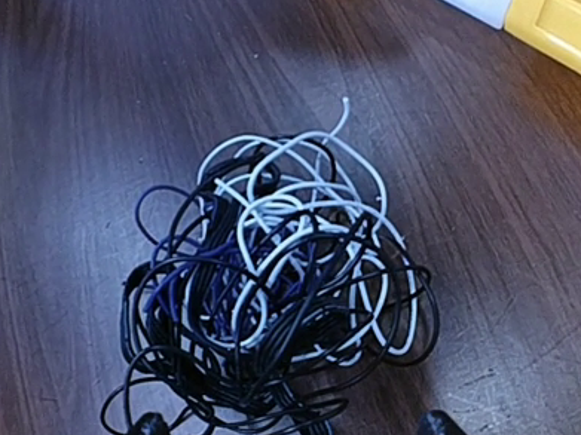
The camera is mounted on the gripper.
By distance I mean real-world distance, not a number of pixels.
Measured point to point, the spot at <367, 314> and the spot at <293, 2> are 8.1 inches apart.
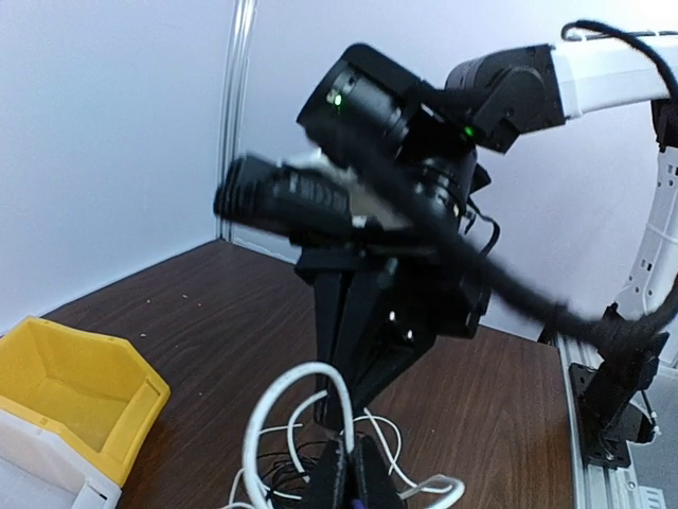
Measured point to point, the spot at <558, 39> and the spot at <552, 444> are 22.8 inches apart.
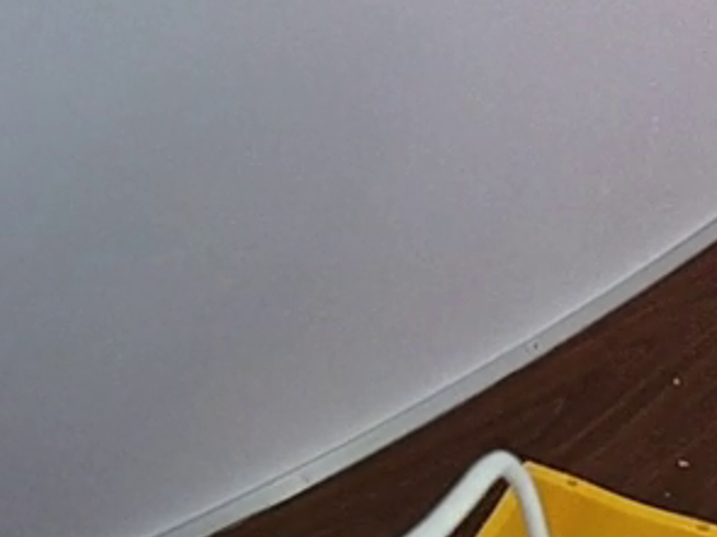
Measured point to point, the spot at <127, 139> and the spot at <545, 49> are 12.5 inches apart.
